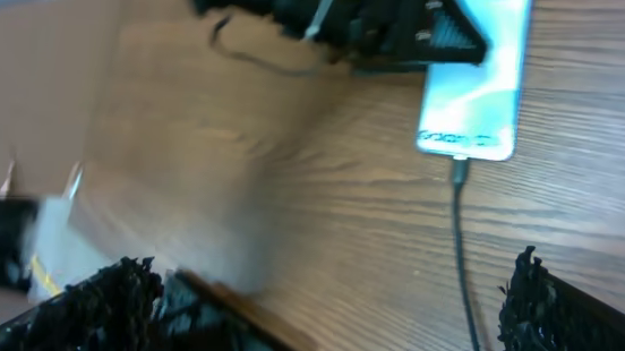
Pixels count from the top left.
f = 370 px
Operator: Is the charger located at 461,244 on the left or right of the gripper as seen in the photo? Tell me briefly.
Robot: Right, no doubt.
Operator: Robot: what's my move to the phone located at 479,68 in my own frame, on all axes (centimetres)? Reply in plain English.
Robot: 12.3 centimeters to the right, 0.2 centimeters up and 23.9 centimeters forward from the fingertips.
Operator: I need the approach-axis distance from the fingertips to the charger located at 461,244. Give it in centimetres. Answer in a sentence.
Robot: I'd say 17.0 centimeters.
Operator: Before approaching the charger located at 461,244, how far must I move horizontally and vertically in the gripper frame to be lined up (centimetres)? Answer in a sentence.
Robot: The sideways and vertical offset from the gripper's axis to the charger located at 461,244 is 10.5 centimeters to the right and 12.8 centimeters down.
